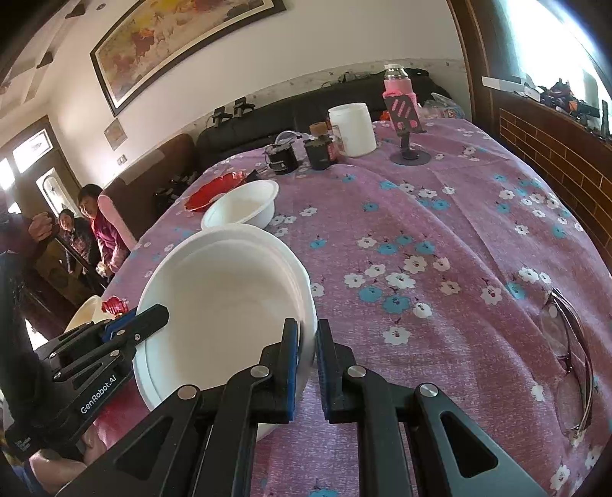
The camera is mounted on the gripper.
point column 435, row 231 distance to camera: 22 cm
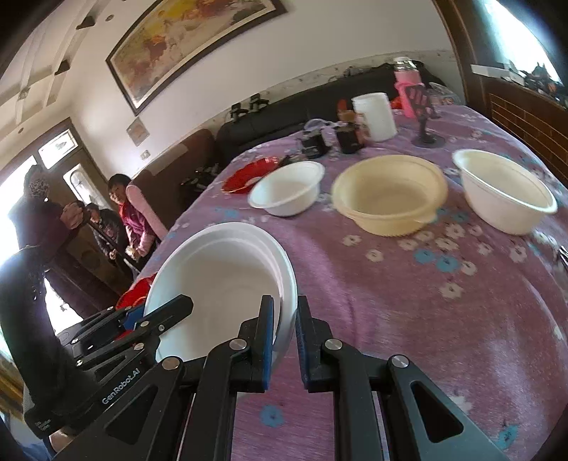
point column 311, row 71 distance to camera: 129 cm
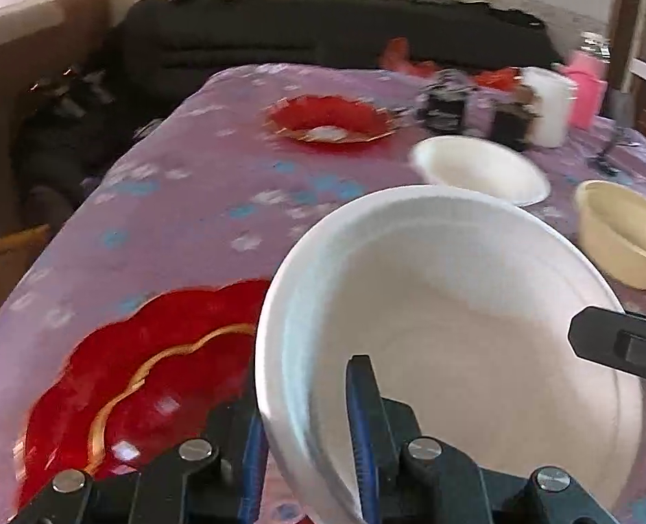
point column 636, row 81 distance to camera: 122 cm
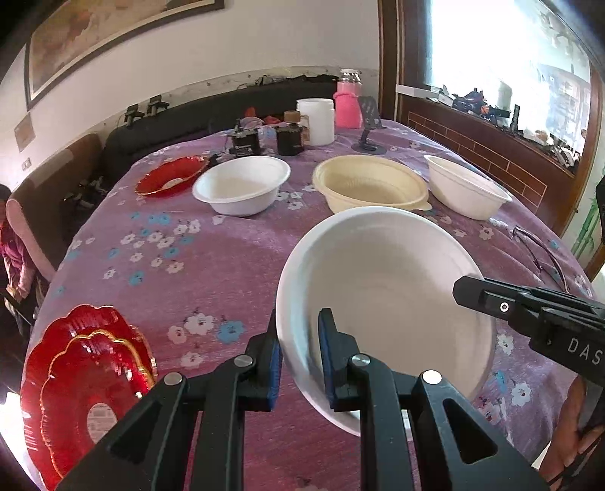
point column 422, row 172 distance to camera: 39 cm
